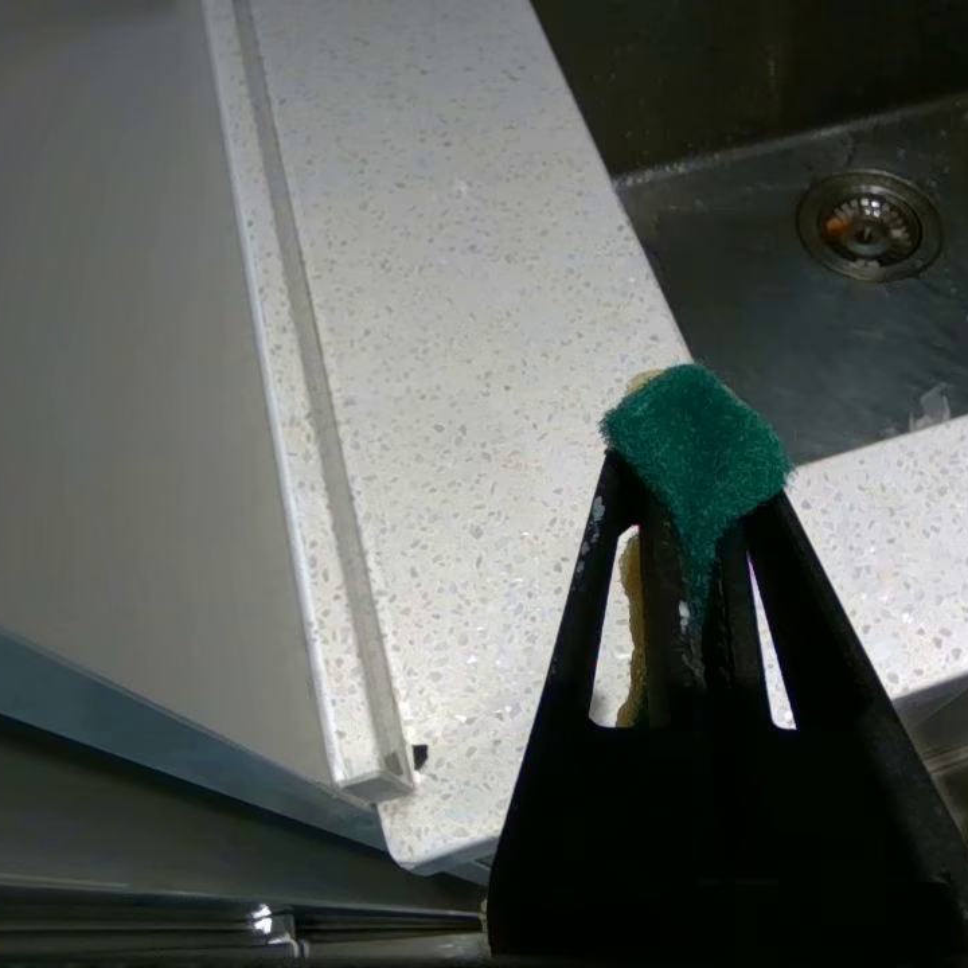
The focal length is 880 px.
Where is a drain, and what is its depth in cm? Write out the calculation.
Position in the image: (866, 213)
Opposite edges: (797, 226), (940, 226)
Size in pixels = 940 - 797 = 143 px
True size ≈ 11.8 cm
Depth = focal length * true size / size in pixels = 880 * 11.8 / 143 = 72.6 cm
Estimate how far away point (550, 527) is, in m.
0.342
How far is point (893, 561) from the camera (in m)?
0.329
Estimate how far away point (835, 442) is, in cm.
62.0
